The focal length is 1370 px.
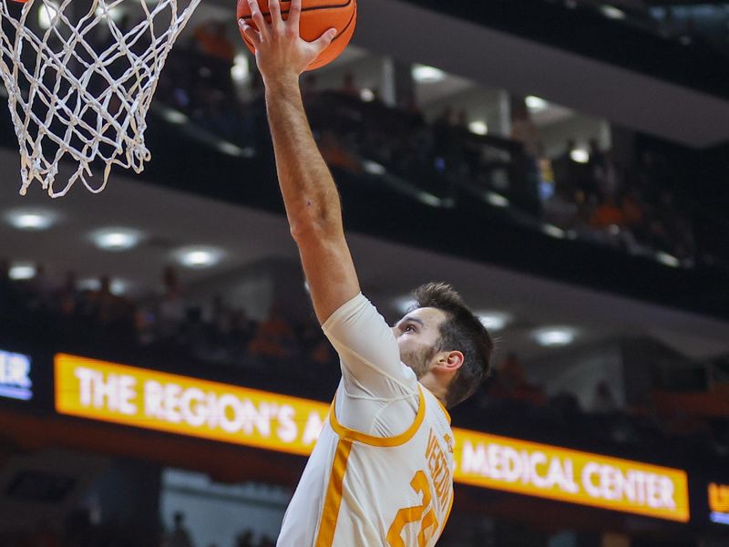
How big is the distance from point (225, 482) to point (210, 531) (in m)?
1.18

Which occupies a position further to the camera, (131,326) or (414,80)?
(414,80)

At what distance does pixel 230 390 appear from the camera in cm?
1106

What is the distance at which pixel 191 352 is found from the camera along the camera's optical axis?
11.1 metres

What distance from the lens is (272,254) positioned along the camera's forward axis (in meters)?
16.2

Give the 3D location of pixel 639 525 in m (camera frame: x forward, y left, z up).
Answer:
(13.34, -2.67, -2.45)

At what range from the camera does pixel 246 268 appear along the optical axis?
54.4ft

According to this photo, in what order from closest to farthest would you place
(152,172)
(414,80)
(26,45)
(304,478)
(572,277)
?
(304,478) → (26,45) → (152,172) → (572,277) → (414,80)

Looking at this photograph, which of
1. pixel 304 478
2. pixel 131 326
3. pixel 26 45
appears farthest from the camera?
pixel 131 326

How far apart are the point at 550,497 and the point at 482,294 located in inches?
199

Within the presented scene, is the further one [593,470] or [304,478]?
[593,470]

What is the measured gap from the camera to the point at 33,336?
10.1 m

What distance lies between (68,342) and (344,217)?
15.1 feet

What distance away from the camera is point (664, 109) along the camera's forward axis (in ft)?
55.1

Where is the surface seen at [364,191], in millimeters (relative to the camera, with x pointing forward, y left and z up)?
(13969, 5, 829)

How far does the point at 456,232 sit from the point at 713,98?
152 inches

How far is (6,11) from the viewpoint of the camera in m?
3.82

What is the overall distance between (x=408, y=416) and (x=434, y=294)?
45cm

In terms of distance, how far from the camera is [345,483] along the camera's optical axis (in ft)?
10.0

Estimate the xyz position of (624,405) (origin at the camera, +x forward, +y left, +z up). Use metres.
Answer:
(17.33, -3.28, -1.66)

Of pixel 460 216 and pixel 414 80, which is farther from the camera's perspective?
pixel 414 80

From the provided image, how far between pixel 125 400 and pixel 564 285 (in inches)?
274

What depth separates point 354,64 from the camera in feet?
62.0
